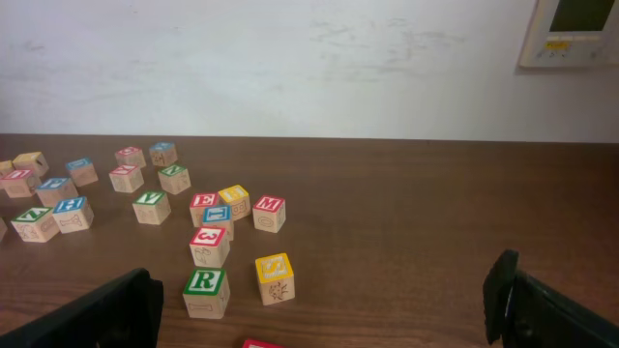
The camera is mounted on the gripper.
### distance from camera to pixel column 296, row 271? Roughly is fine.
324 mm

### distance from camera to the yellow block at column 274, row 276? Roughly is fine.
279 mm

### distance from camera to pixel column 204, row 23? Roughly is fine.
537 mm

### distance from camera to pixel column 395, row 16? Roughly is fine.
511 mm

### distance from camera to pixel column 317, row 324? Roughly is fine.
271 mm

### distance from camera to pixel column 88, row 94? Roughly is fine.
616 mm

